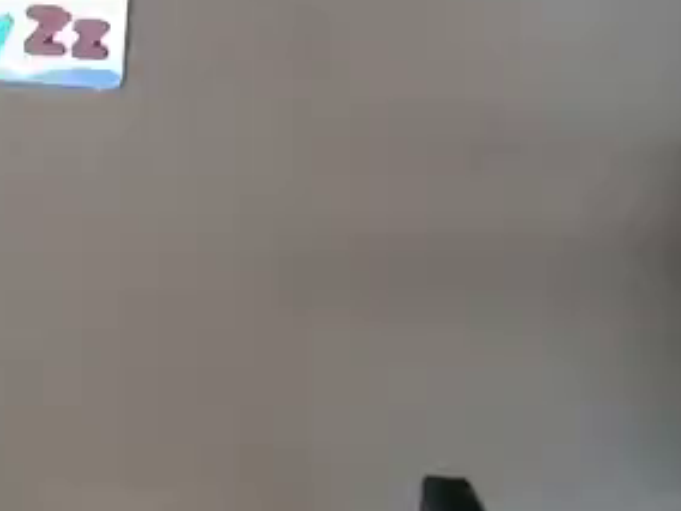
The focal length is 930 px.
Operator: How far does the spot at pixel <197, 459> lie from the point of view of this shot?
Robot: I'd say 66.5 cm.
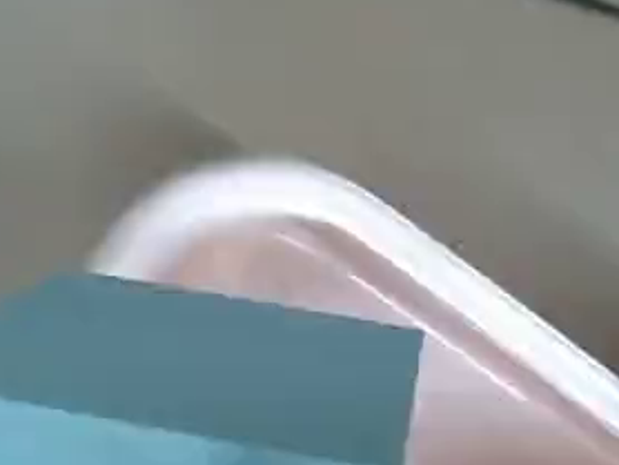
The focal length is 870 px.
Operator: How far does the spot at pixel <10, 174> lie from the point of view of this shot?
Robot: I'd say 40.9 cm.
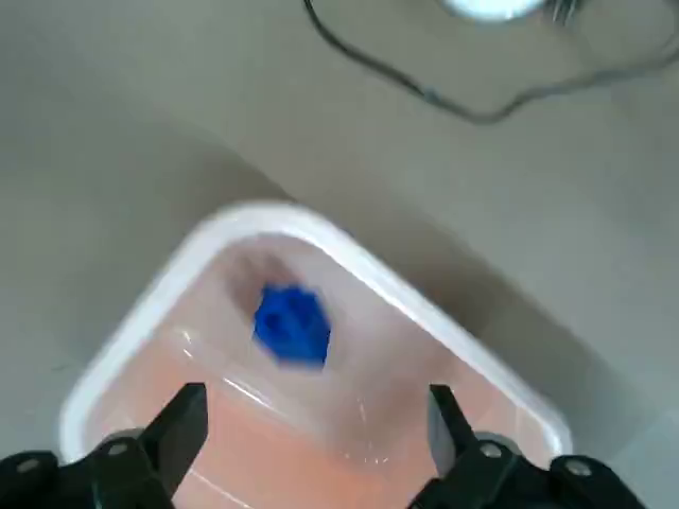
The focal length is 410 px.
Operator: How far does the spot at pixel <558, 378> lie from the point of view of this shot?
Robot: I'd say 44.8 cm.
